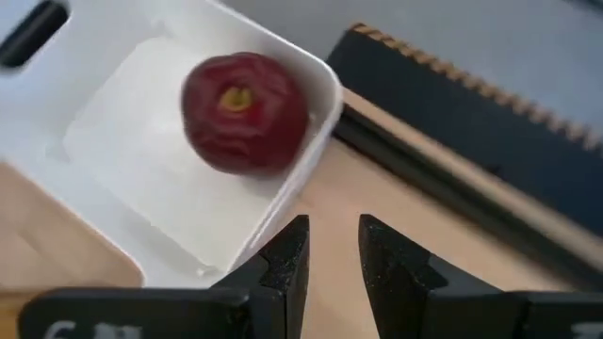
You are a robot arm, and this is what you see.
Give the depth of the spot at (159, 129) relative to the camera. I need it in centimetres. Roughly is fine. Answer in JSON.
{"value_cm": 24}
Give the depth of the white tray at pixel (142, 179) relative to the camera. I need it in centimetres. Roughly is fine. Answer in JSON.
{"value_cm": 23}
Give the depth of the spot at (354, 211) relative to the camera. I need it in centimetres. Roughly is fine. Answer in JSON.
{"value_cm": 22}
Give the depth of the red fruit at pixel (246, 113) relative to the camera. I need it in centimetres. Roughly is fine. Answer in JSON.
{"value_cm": 15}
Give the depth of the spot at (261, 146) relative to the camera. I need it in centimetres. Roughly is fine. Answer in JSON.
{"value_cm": 15}
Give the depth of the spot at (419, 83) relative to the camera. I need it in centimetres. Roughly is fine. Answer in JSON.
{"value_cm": 24}
